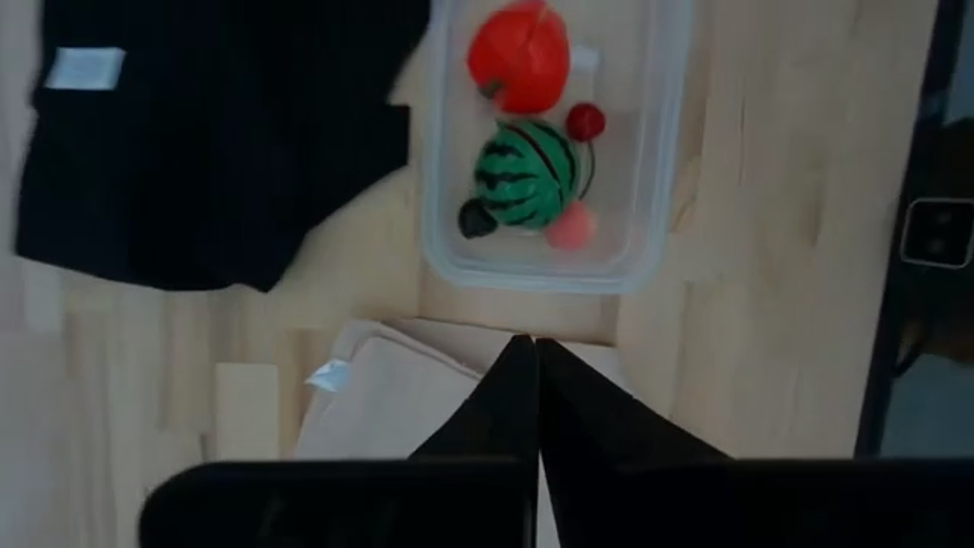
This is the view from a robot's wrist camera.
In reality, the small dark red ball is 23 millimetres wide.
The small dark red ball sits 300 millimetres from the camera.
